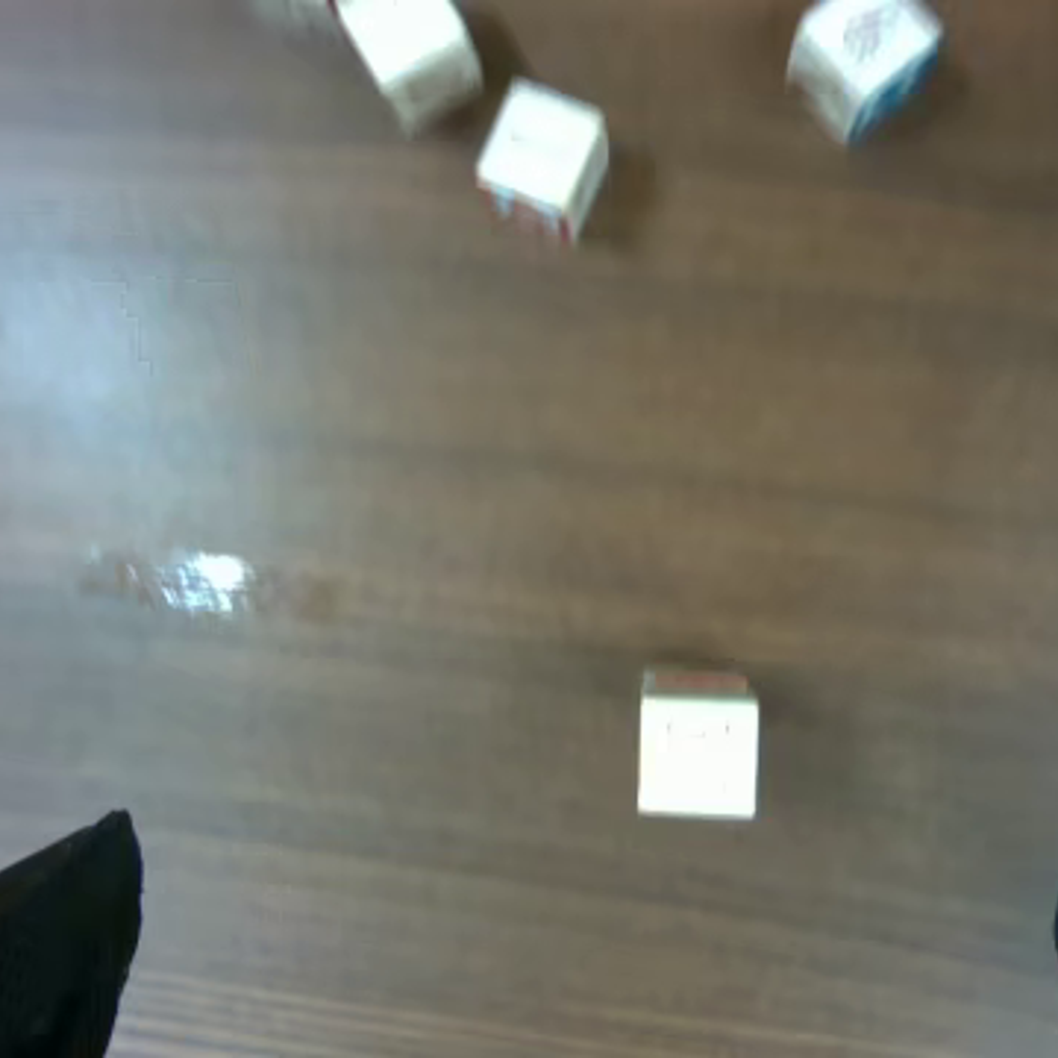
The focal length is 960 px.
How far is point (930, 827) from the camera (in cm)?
30.0
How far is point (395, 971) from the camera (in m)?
0.309
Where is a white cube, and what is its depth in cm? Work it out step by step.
Position in the image: (545, 148)
Endpoints: (519, 221), (573, 97)
Span in the image = √((573 - 519)² + (221 - 97)²) = 135 px
Actual span ≈ 4.0 cm
Depth = focal length · actual span / span in the image = 960 · 4.0 / 135 = 28.4 cm
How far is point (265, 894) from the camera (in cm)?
31.2
